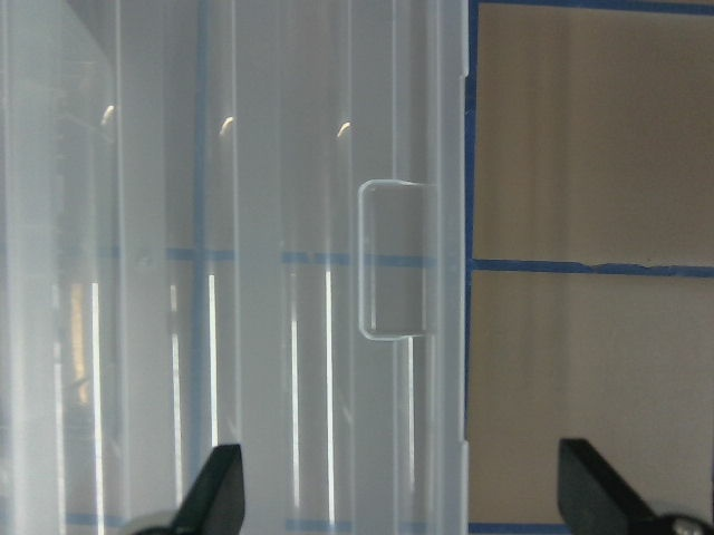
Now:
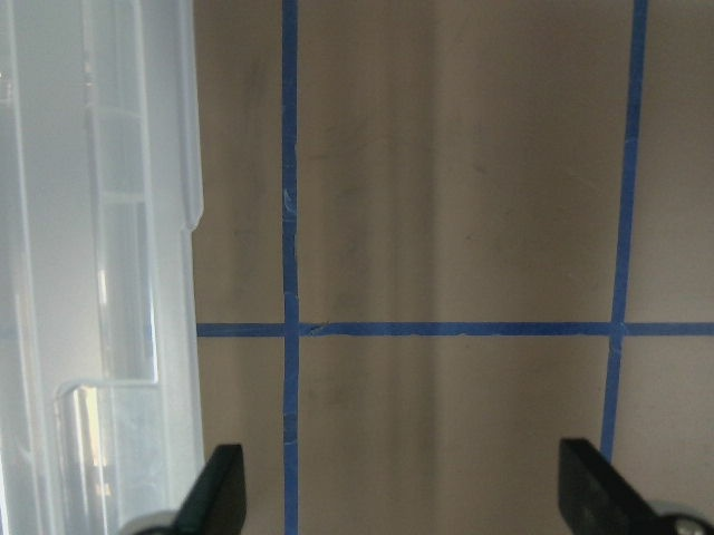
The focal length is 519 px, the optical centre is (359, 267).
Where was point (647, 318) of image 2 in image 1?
[492, 256]
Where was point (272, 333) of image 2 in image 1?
[184, 258]
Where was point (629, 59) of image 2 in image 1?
[468, 50]
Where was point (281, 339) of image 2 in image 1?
[191, 263]
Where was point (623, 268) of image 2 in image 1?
[469, 213]
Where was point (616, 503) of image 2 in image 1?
on the gripper
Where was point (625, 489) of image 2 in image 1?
on the gripper
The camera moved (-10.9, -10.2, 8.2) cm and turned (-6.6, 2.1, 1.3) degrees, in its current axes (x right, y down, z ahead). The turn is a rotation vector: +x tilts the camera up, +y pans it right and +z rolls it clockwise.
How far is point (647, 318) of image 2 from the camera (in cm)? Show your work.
Match in image 1: (492, 256)
Lens distortion: small
Without the rotation = (492, 256) rotated by (6.6, -2.1, -1.3) degrees = (472, 193)
Shift in x = 472 - 647 = -175 px
Pixels from centre = 472 - 359 = 113 px
Depth = (focal length * move right - pixels from centre * move ahead) / shift = (519 * (-10.9) - 113 * 8.2) / (-175) = (-5657.1 - 926.6) / (-175) = -6583.7 / (-175) = 37.6 cm
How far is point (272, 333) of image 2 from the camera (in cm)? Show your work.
Match in image 1: (184, 258)
Lens distortion: small
Without the rotation = (184, 258) rotated by (6.6, -2.1, -1.3) degrees = (160, 202)
Shift in y = 202 - 333 = -131 px
Pixels from centre = 202 - 267 = -65 px
Depth = (focal length * move down - pixels from centre * move ahead) / shift = (519 * (-10.2) - (-65) * 8.2) / (-131) = (-5293.8 - (-533)) / (-131) = -4760.8 / (-131) = 36.3 cm
